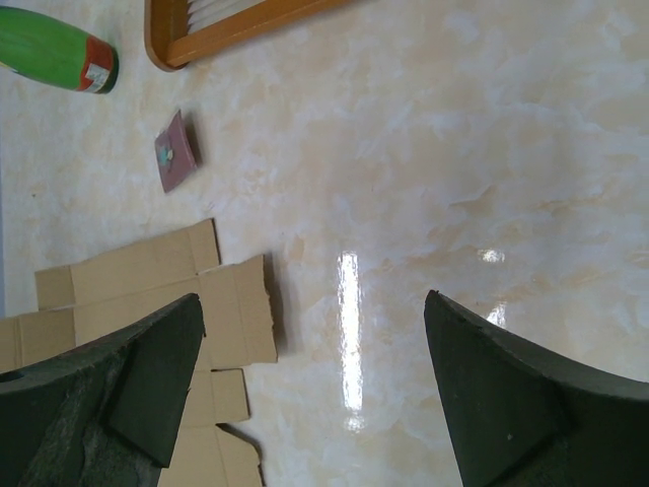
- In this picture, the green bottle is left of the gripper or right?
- Left.
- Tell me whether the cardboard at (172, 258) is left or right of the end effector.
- Left.
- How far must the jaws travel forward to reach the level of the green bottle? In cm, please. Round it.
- 34 cm.
